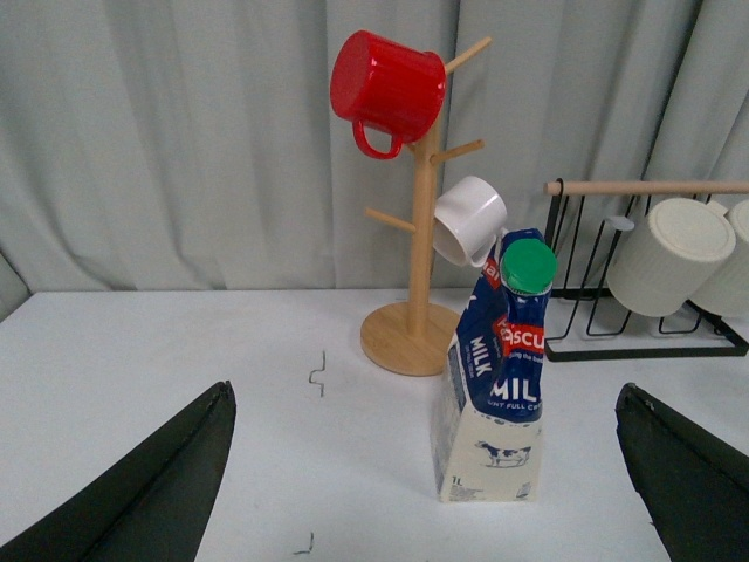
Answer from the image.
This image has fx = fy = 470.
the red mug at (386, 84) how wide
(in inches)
3.5 inches.
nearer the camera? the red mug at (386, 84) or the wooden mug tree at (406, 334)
The red mug.
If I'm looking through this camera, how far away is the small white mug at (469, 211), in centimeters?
44.7 centimeters.
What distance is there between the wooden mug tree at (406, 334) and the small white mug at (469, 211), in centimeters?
15.3 centimeters.
